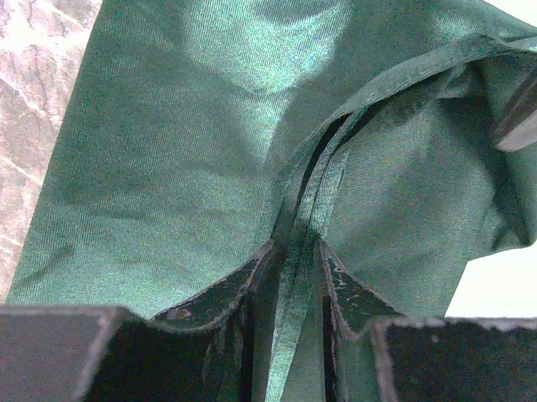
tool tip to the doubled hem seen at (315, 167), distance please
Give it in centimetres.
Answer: around 3.3 cm
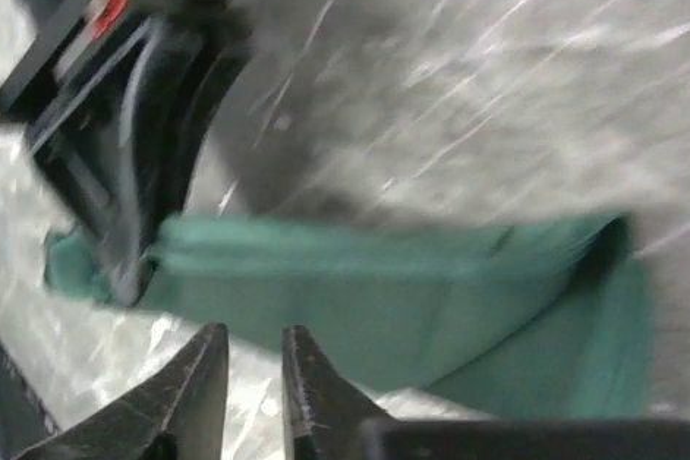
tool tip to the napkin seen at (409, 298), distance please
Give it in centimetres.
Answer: around 12.0 cm
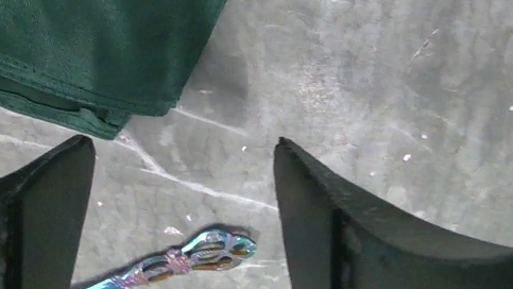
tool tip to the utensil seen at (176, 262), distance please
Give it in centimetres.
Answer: around 7.9 cm
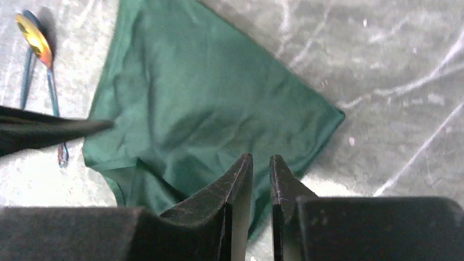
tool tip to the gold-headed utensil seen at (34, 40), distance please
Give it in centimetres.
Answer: around 39.8 cm
